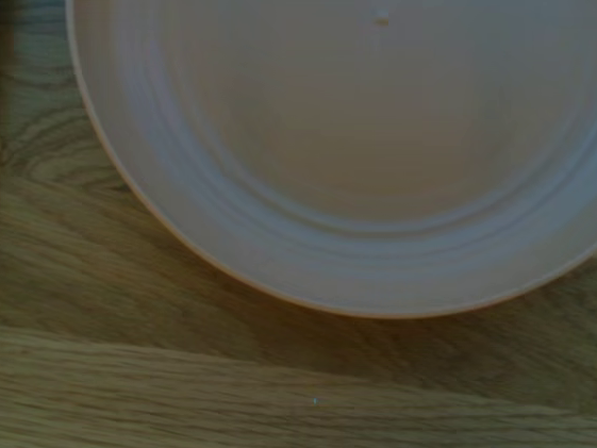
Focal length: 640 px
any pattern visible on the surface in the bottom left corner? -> Yes, it has a streaky wood grain.
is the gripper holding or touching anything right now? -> No gripper fingers are visible in the photo, so I can't see it holding or touching anything.
How far away does the orange-tan plate at 371,133 sit from the point where this was shot? Answer in a sentence. -> The depth of the orange-tan plate at 371,133 is 21.4 centimetres.
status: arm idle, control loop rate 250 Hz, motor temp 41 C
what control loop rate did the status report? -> The control loop rate is 250 Hz.
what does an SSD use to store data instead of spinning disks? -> flash memory
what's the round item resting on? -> a wooden surface
